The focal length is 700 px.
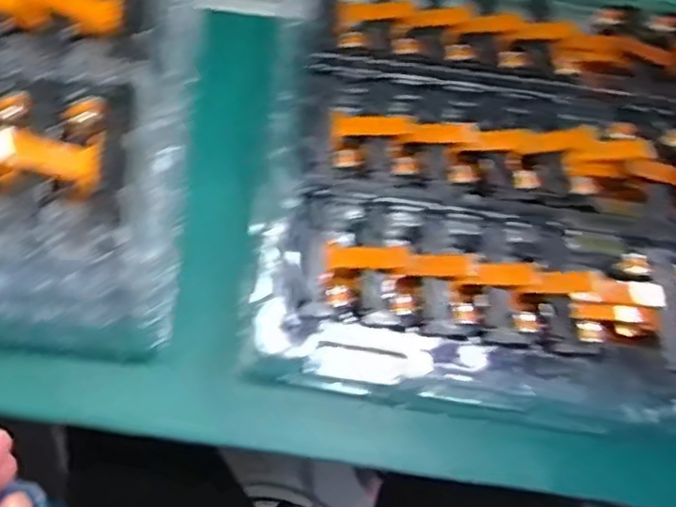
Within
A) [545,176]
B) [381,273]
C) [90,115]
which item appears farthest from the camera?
[545,176]

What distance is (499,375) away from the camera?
424mm

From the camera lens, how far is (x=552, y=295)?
1.369ft

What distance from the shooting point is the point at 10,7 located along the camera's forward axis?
302mm

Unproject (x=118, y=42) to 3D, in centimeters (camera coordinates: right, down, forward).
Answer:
(-10.3, -9.9, 31.2)

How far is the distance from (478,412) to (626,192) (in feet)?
0.500

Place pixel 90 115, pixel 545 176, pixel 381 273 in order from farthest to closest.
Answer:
pixel 545 176 → pixel 381 273 → pixel 90 115

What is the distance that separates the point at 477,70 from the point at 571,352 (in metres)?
0.173

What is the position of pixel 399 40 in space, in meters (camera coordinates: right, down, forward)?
(0.035, -0.133, 0.453)

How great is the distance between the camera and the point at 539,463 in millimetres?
464

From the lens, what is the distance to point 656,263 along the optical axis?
43.8cm

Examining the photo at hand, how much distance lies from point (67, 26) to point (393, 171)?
201 mm

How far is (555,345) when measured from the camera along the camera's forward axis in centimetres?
40.8

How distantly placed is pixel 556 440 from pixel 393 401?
0.096 metres

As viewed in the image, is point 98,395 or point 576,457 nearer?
point 98,395

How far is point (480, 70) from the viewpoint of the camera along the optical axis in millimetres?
453

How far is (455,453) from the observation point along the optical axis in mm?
458

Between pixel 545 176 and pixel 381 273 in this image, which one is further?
pixel 545 176

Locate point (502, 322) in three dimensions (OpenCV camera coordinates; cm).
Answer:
(8.3, 3.6, 40.4)

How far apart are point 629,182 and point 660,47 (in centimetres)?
10.6

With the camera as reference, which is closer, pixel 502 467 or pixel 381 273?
pixel 381 273

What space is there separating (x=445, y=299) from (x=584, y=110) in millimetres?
156

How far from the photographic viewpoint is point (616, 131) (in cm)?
45.6
